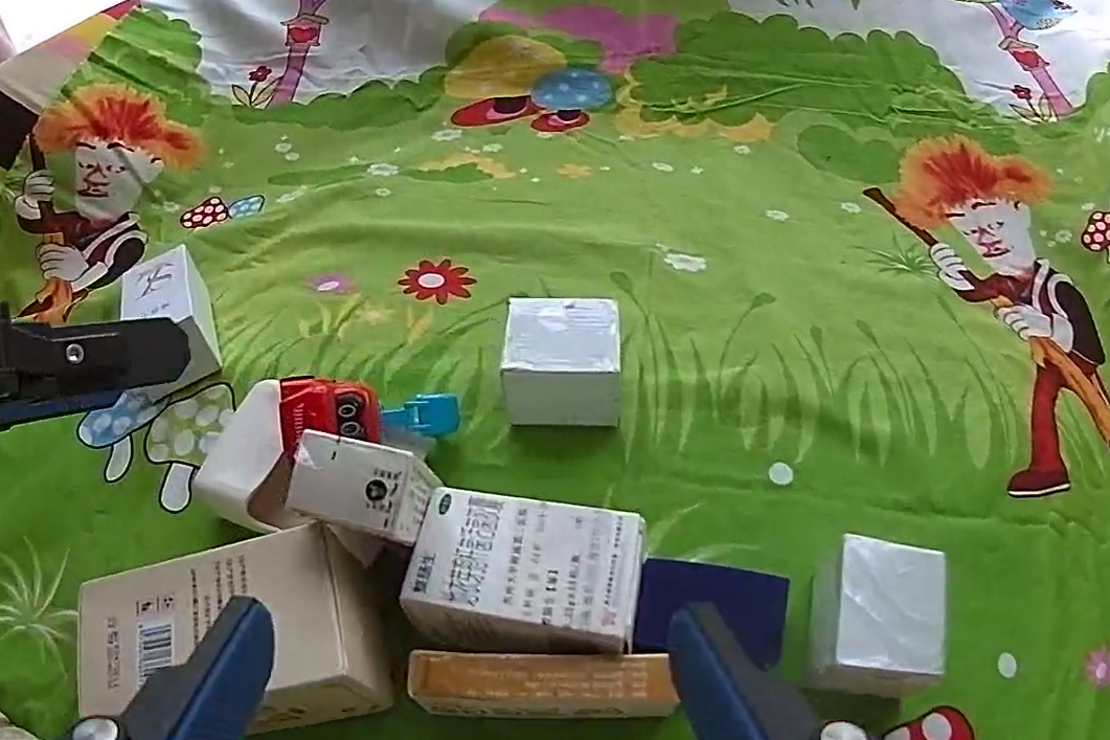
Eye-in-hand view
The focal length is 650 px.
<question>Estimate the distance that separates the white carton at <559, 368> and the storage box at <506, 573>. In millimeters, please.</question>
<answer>roughly 83 millimetres</answer>
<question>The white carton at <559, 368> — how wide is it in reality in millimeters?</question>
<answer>roughly 44 millimetres</answer>
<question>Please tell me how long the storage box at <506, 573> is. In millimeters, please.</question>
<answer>roughly 68 millimetres</answer>
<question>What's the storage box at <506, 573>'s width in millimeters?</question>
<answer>roughly 47 millimetres</answer>
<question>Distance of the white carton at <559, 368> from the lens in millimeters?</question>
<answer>roughly 233 millimetres</answer>
